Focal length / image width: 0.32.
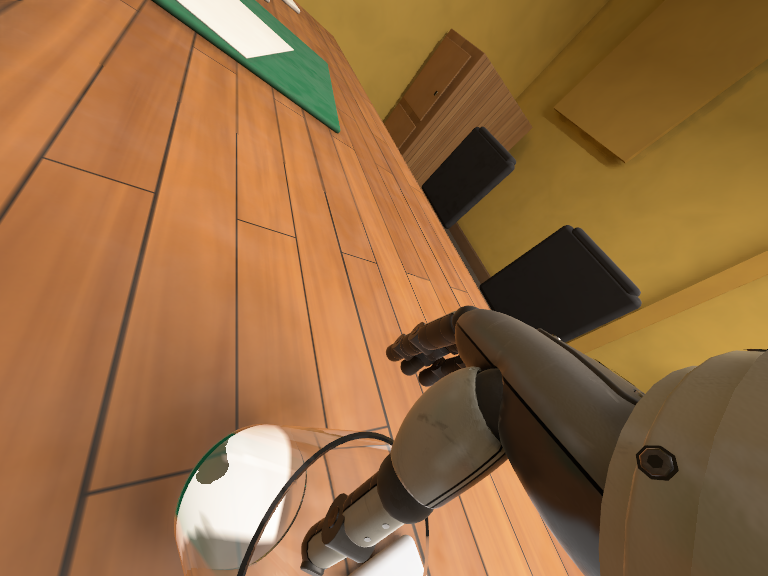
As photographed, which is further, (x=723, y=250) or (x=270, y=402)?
(x=723, y=250)

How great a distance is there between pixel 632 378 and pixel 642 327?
1.362ft

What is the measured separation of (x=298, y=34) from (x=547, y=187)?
276.9 centimetres

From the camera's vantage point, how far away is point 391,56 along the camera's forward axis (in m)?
2.592

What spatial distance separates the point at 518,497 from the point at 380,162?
672 mm

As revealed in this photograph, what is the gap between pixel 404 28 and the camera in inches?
96.47

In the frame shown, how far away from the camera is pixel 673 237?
6.881 feet

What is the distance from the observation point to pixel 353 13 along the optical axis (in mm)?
2276

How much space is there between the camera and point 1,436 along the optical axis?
11.1 centimetres

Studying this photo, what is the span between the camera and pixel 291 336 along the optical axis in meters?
0.224

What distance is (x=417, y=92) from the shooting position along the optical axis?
2.660 meters

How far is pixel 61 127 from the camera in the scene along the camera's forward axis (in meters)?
0.202

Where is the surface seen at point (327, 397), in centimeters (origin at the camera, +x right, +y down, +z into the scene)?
(-4.4, 8.6, 21.3)

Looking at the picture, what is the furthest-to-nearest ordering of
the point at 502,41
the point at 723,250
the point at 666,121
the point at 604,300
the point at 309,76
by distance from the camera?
1. the point at 502,41
2. the point at 666,121
3. the point at 723,250
4. the point at 604,300
5. the point at 309,76

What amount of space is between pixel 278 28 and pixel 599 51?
3.529m

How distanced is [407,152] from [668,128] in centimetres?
208.1

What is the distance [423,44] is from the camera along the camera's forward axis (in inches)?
101.84

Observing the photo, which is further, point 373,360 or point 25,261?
point 373,360

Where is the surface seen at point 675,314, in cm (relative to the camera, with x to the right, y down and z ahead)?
(215.4, 19.6, 201.8)

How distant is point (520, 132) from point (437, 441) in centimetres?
354.6

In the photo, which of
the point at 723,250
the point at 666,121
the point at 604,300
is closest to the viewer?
the point at 604,300

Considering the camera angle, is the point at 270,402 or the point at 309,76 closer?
the point at 270,402

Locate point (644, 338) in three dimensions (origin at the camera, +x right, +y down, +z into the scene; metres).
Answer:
(2.017, 0.391, 2.115)
